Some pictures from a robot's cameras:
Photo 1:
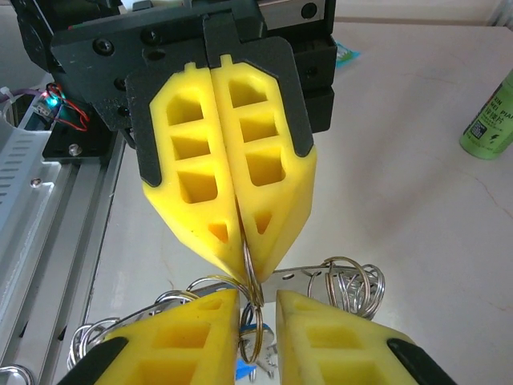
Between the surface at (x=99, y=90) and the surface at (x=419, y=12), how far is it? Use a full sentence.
distance from the surface at (x=419, y=12) to the surface at (x=99, y=90) is roughly 760 mm

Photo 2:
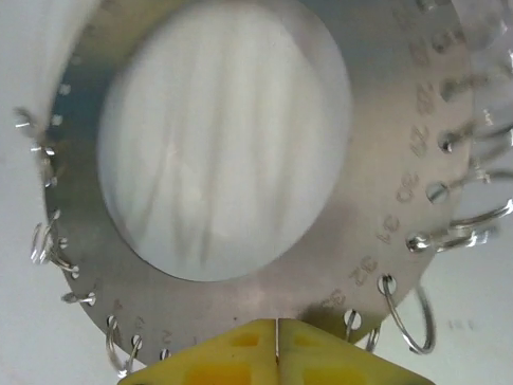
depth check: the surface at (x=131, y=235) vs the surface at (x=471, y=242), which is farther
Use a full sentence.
Between the surface at (x=131, y=235) and the surface at (x=471, y=242), the object deeper in the scene is the surface at (x=131, y=235).

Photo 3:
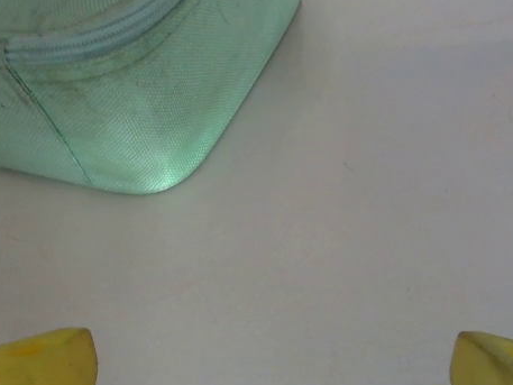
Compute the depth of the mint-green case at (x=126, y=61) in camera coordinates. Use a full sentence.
The camera is separated from the mint-green case at (x=126, y=61) by 166 mm.

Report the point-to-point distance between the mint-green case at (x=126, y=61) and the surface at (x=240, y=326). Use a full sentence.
A string stretched from the mint-green case at (x=126, y=61) to the surface at (x=240, y=326) would measure 110 mm.

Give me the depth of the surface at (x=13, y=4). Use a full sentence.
The camera is separated from the surface at (x=13, y=4) by 179 mm.

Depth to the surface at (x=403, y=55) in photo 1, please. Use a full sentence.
The depth of the surface at (x=403, y=55) in photo 1 is 543 mm.

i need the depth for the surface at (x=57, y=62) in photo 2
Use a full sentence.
Along the camera's viewing axis, the surface at (x=57, y=62) in photo 2 is 162 mm out.

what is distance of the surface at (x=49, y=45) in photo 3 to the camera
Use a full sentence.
The depth of the surface at (x=49, y=45) in photo 3 is 160 mm.

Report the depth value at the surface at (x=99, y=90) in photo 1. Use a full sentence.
The depth of the surface at (x=99, y=90) in photo 1 is 118 mm.

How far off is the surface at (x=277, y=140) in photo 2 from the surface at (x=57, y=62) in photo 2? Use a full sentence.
The direct distance between the surface at (x=57, y=62) in photo 2 and the surface at (x=277, y=140) in photo 2 works out to 94 mm.

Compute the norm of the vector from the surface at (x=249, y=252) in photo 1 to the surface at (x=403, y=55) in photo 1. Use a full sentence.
The distance of the surface at (x=249, y=252) in photo 1 from the surface at (x=403, y=55) in photo 1 is about 584 mm.

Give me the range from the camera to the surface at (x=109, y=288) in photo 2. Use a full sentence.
The z-distance from the camera to the surface at (x=109, y=288) in photo 2 is 148 mm.

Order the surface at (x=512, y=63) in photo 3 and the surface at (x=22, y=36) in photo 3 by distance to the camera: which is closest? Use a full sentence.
In the depth comparison of the surface at (x=512, y=63) in photo 3 and the surface at (x=22, y=36) in photo 3, the closer one is the surface at (x=22, y=36) in photo 3.

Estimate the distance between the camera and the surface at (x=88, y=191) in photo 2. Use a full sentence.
The camera depth at the surface at (x=88, y=191) in photo 2 is 158 mm.

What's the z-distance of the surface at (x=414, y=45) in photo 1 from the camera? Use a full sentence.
The distance from the camera to the surface at (x=414, y=45) in photo 1 is 567 mm.

